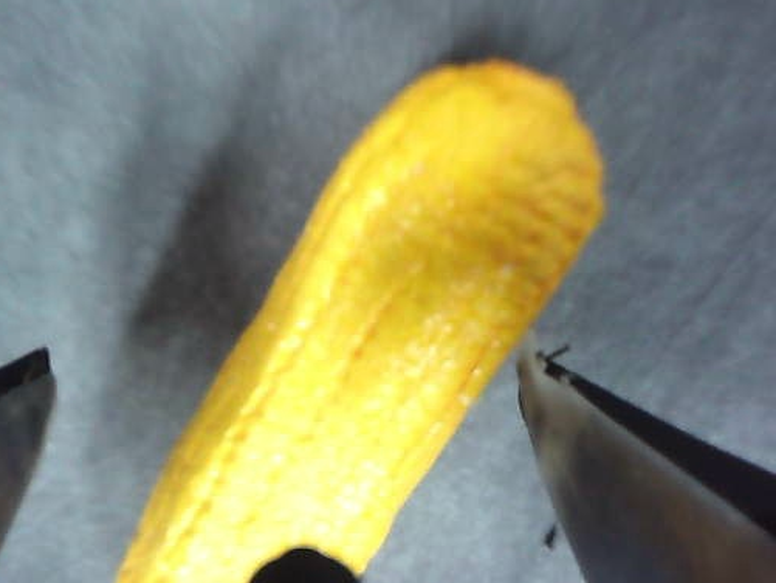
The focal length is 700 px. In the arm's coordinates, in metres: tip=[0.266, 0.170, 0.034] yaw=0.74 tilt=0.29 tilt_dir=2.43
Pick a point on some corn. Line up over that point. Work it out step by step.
Corn: pixel (381, 360)
Going straight down, the gripper lands at: (298, 401)
Gap right in the picture ≈ 0.014 m
Gap up in the picture ≈ 0.009 m
Picture right, in the arm's axes = (cos(yaw), sin(yaw)) = (cos(0.74), sin(0.74)) = (0.738, 0.674)
Picture up, in the arm's axes = (-sin(yaw), cos(yaw)) = (-0.674, 0.738)
Move = gap right * picture right + gap up * picture up = 0.014 * (0.738, 0.674) + 0.009 * (-0.674, 0.738) = (0.004, 0.016) m
Goal = tip + move = (0.266, 0.170) + (0.004, 0.016) = (0.270, 0.186) m
Length of the move = sqrt(0.004^2 + 0.016^2) = 0.016 m
Lined up already (within 0.02 m)? 0.016 < 0.02, so yes
